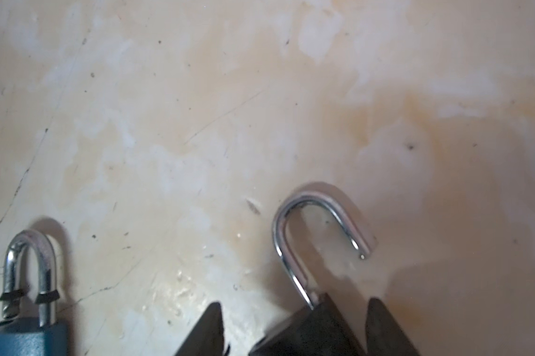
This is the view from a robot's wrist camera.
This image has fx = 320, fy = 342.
<question>From the viewpoint of someone looking back toward the camera, is the padlock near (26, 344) on their right or left?</question>
<answer>Right</answer>
<question>To come at the padlock from its side facing the gripper, should you approach it from its left or right, in the camera's view?</question>
<answer>Right</answer>
<question>If a scanner read this picture from top to bottom, which of the padlock or the silver shackle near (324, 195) would get scanned first?</question>
<answer>The silver shackle</answer>
